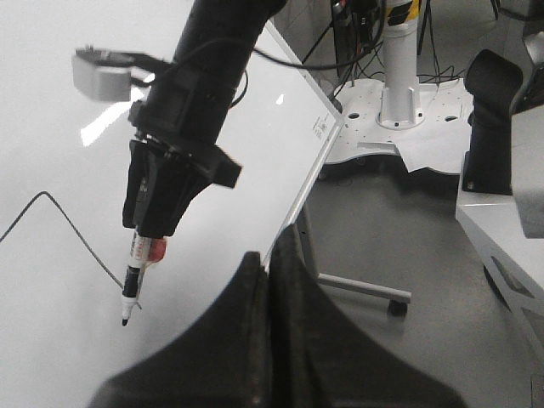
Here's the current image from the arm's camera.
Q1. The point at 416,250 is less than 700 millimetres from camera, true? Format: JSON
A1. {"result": false}

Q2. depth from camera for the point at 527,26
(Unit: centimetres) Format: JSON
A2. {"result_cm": 40.6}

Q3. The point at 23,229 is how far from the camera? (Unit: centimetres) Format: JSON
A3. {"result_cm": 39.5}

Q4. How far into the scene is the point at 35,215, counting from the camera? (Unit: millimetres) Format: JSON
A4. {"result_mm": 405}

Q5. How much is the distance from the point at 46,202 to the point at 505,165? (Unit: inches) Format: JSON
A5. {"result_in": 19.6}

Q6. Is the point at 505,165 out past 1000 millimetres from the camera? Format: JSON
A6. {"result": false}

